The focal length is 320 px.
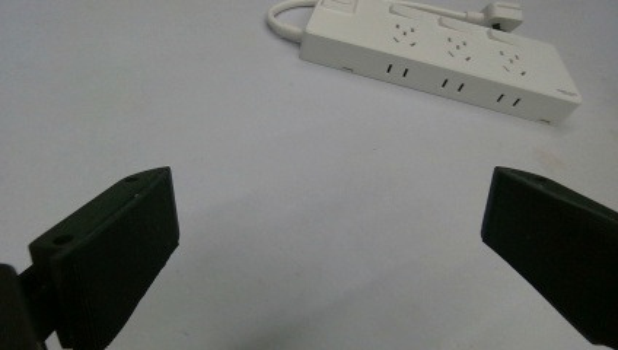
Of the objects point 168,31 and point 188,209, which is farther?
point 168,31

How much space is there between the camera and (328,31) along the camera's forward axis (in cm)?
23.9

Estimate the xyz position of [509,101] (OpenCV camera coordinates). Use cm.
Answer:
(15.2, -5.5, 23.6)

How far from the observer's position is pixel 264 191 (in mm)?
174

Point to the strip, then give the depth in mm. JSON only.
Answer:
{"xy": [445, 61], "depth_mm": 234}

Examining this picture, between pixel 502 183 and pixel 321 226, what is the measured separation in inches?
3.74

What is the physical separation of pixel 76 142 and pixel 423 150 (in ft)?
0.69

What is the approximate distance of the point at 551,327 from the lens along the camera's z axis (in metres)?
0.15

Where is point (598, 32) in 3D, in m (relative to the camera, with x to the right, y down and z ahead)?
(0.341, -0.166, 0.368)

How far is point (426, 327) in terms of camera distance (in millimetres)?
143

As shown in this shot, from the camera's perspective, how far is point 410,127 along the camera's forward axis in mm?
221

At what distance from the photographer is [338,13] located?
0.26 metres

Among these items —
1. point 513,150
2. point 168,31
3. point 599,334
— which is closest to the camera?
point 599,334

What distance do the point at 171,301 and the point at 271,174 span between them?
0.267ft

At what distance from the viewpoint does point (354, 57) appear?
0.792ft

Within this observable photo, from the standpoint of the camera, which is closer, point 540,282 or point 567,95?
point 540,282

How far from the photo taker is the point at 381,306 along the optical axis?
0.477ft

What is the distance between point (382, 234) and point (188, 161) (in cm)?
11.5
